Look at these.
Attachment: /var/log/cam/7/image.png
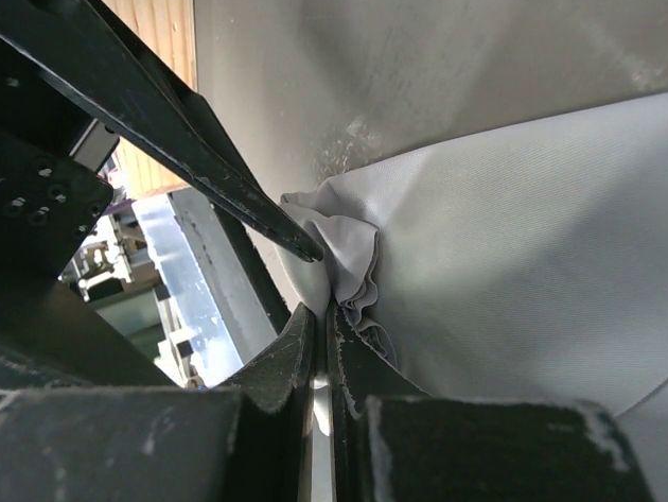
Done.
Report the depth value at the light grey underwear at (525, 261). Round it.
8 cm

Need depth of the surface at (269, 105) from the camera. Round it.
16 cm

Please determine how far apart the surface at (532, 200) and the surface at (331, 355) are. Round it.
5 cm

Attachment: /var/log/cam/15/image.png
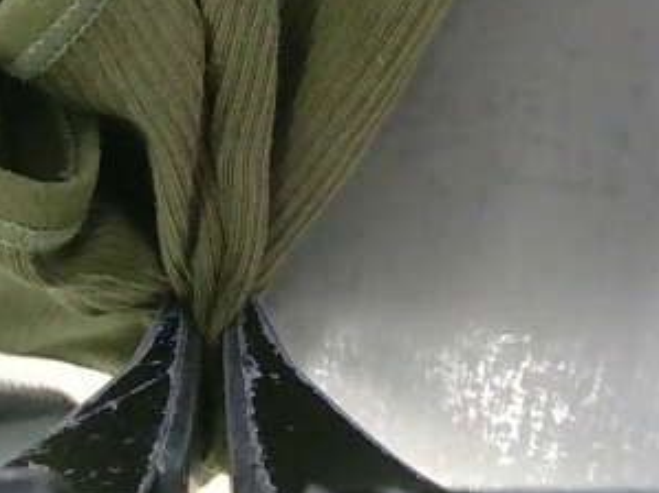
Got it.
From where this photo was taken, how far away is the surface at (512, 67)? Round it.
11 cm

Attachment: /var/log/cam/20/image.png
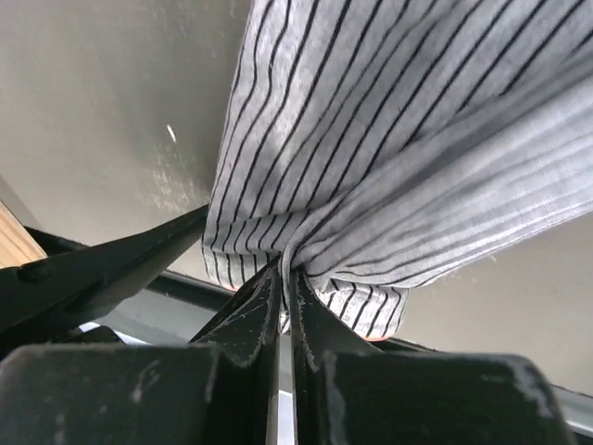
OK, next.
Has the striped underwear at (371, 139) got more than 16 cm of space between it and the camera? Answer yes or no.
No

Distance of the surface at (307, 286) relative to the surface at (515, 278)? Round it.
9 cm

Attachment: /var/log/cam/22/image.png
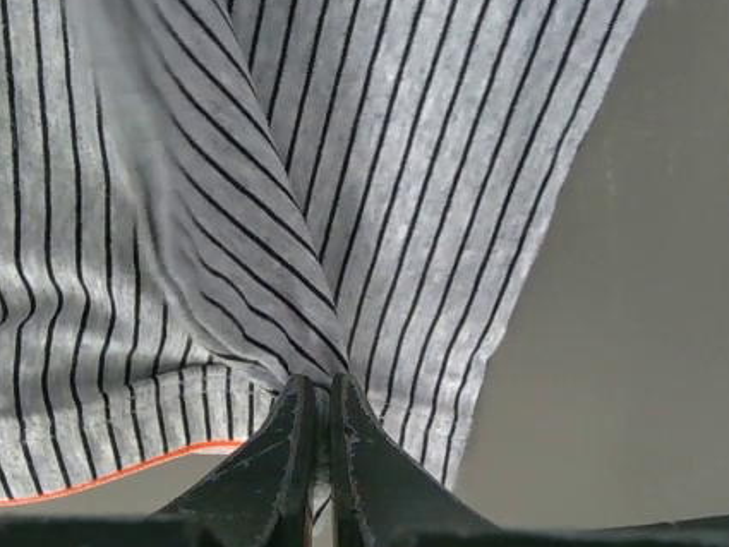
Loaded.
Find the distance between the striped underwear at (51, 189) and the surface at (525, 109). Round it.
11 cm

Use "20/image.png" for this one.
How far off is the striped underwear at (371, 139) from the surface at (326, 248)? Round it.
4 cm

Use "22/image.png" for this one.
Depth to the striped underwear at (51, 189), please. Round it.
15 cm

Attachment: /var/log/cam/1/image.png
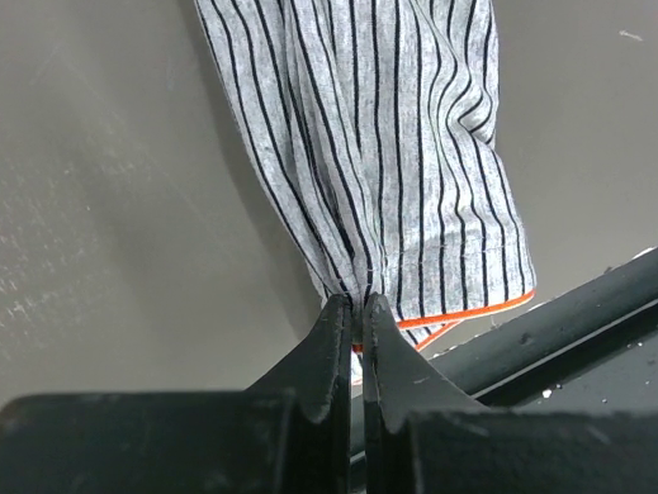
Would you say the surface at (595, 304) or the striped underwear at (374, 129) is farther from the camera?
The surface at (595, 304)

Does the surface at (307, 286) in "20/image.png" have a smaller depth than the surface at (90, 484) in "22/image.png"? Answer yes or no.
Yes

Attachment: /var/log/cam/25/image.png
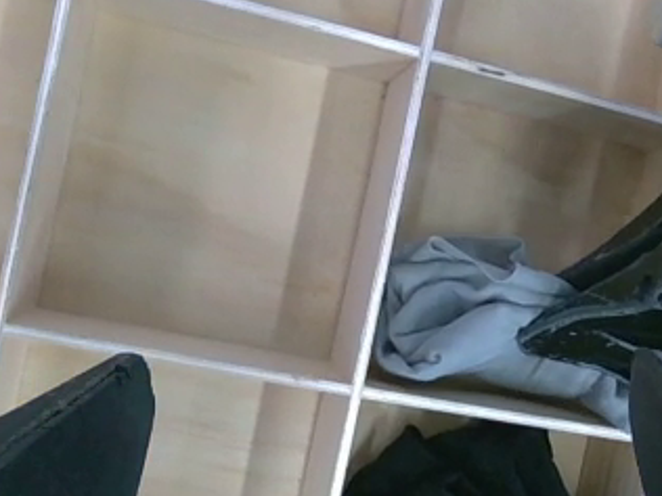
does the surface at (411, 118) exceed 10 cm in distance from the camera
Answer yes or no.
Yes

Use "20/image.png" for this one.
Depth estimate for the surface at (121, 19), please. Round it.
12 cm

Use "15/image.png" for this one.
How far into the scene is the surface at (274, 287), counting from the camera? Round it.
15 cm

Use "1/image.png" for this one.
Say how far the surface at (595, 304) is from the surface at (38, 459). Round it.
24 cm

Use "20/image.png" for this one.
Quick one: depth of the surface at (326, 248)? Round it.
13 cm

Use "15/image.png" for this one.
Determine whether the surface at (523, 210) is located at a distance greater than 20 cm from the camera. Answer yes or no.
No

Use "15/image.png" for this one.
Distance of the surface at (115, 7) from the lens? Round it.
10 cm

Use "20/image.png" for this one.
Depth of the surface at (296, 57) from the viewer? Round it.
11 cm

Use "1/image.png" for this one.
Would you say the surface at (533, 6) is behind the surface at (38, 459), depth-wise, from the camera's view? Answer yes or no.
Yes

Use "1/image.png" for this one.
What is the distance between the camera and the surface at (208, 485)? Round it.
3 cm

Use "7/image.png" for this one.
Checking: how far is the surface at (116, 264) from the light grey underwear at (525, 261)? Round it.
355 cm

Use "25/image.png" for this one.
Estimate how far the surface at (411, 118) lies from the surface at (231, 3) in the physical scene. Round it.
7 cm

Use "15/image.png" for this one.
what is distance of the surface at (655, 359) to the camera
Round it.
12 cm

